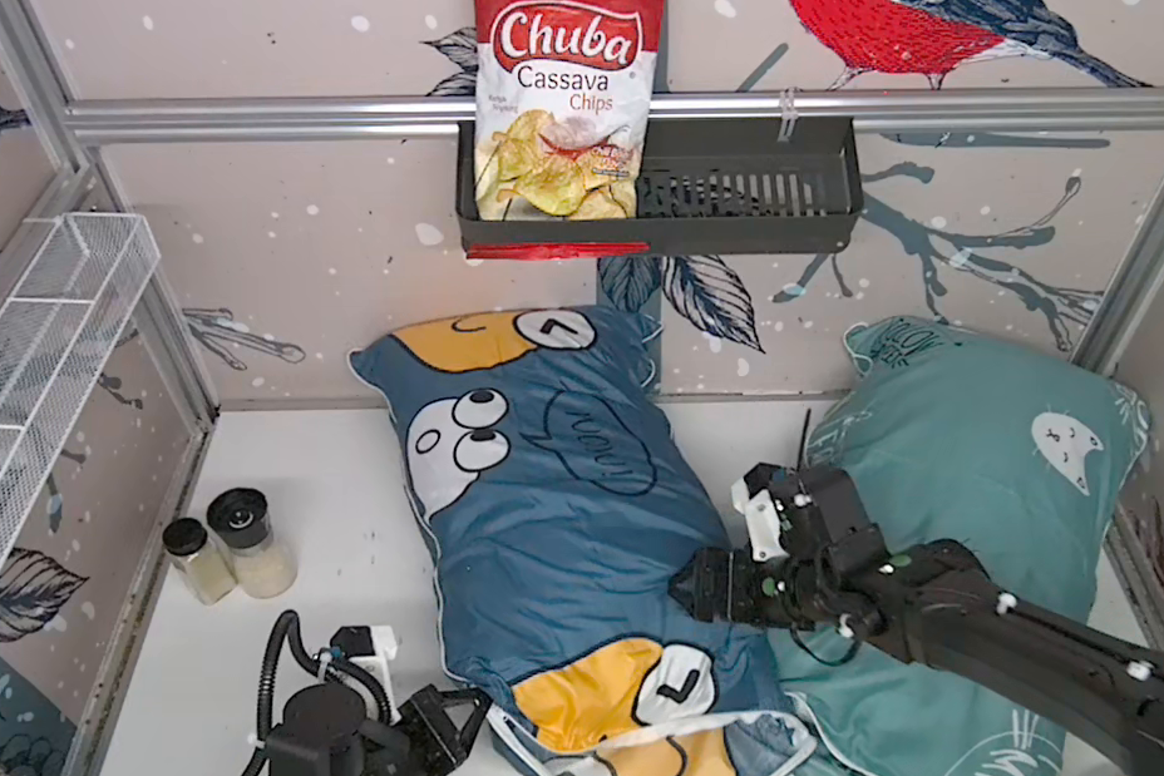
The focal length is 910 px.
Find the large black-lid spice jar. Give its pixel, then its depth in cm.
(238, 515), 97.1 cm
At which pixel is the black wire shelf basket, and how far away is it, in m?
(669, 186), 1.078 m
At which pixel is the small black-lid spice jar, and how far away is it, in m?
(185, 539), 0.975 m
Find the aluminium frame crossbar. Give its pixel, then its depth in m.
(1149, 114), 0.953 m
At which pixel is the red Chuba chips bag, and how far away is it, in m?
(571, 52), 0.842 m
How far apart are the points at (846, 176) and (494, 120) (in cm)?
36.3
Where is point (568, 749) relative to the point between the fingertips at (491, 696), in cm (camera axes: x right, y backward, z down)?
6.9, -1.7, 5.2
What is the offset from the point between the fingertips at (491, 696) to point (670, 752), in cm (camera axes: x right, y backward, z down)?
16.9, -9.5, 7.9
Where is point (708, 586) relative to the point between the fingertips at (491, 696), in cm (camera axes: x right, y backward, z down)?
19.3, 1.0, -10.0
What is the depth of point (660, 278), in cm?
115.8
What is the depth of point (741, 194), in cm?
108.3
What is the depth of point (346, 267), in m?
1.131
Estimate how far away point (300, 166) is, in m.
1.024
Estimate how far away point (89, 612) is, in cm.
102.4
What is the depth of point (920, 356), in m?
1.093
